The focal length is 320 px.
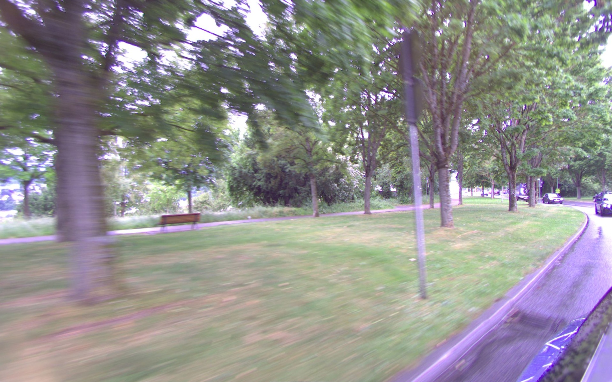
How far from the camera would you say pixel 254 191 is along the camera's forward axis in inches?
1084

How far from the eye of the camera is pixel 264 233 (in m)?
9.87

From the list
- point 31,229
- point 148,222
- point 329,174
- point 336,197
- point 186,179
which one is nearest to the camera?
point 31,229

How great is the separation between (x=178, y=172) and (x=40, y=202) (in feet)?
69.5

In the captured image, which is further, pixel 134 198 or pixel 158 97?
pixel 134 198

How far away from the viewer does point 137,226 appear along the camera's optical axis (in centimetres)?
1638

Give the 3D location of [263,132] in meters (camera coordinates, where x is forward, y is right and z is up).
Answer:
(6.52, -0.78, 1.09)

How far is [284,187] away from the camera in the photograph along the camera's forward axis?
97.9 ft

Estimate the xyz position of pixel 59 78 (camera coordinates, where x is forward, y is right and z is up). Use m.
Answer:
(3.10, -2.38, 1.03)

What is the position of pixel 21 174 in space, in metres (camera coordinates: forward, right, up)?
(17.43, -15.43, 0.66)

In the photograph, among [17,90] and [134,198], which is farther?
[134,198]

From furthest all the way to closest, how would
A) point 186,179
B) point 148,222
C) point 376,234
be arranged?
point 186,179 > point 148,222 > point 376,234

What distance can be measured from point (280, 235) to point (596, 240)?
32.4ft

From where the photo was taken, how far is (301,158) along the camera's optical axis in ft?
58.8

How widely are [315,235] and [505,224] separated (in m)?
8.24

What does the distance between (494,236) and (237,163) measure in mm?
20280

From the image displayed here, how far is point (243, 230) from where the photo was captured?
36.2 feet

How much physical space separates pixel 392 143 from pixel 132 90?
61.5ft

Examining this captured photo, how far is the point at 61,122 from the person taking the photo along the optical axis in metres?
3.34

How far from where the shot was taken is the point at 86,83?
10.9ft

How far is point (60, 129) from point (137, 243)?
18.1 feet

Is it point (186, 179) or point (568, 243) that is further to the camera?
point (186, 179)

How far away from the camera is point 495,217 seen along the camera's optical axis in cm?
1488
